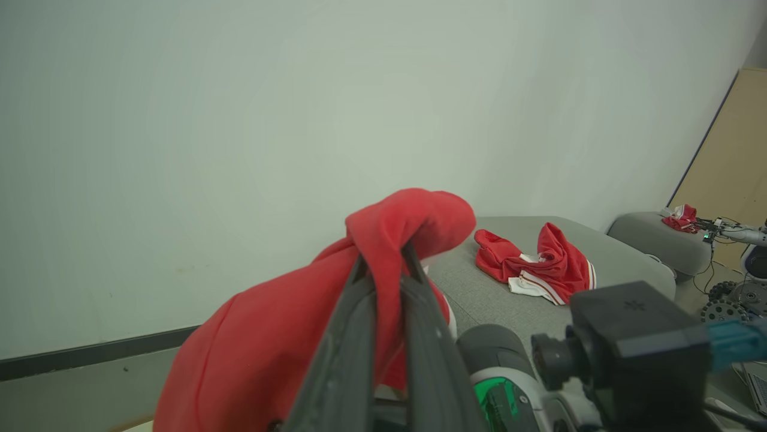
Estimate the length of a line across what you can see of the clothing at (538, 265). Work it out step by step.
True size ~ 20.3 cm
Endpoints: (483, 271), (587, 260)
Size in the image = sqrt((587 - 483)**2 + (271 - 260)**2) = 105 px
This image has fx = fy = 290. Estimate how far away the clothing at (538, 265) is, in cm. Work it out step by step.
Distance from the camera = focal length * true size / size in the image = 290 * 20.3 / 105 = 56.1 cm
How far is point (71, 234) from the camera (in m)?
0.455
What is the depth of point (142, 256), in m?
0.532
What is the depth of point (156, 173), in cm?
48.7
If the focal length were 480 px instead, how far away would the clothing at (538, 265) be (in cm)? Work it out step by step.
Distance from the camera = focal length * true size / size in the image = 480 * 20.3 / 105 = 92.8 cm
